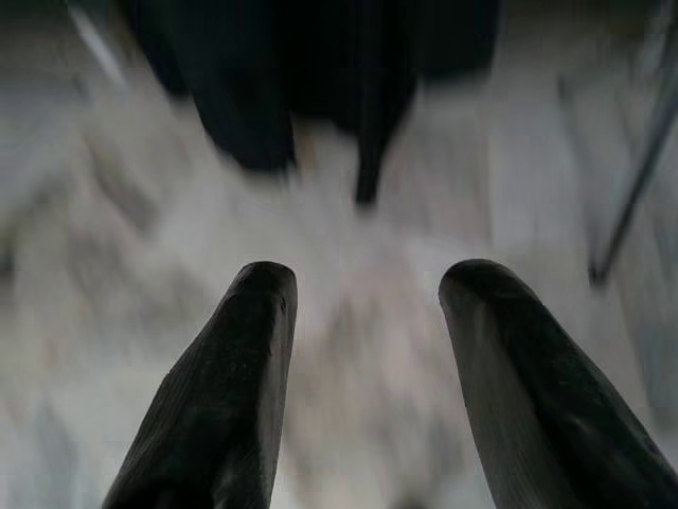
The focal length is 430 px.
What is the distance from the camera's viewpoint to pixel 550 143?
815mm

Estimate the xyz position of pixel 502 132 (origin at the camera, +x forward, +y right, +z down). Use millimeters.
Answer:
(831, 312, -236)

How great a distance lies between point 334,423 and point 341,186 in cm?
42.3

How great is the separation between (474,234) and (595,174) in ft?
0.854

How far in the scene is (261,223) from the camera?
0.807 metres

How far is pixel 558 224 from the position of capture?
76.6 cm

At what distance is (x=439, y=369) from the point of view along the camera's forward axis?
66.9 centimetres

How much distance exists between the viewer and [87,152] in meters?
0.900

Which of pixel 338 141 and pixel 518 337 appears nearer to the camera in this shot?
pixel 518 337

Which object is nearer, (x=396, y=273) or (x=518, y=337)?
(x=518, y=337)

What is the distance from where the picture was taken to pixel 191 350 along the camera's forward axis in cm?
6.7

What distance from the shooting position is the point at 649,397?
0.624 m

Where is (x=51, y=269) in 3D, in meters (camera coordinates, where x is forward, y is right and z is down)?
(0.817, -0.554, 0.030)

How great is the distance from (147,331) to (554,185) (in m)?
0.782

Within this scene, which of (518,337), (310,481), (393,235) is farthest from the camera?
(393,235)

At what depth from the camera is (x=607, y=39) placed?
868 millimetres

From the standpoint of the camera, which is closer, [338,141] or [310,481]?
[310,481]

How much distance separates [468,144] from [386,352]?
1.417 feet

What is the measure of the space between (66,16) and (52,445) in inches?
28.47

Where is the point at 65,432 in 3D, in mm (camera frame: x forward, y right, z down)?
(701, -452, 292)

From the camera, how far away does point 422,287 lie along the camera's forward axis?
0.732m

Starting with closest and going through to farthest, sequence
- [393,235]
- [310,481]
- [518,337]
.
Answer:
[518,337]
[310,481]
[393,235]

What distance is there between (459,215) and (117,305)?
645 millimetres
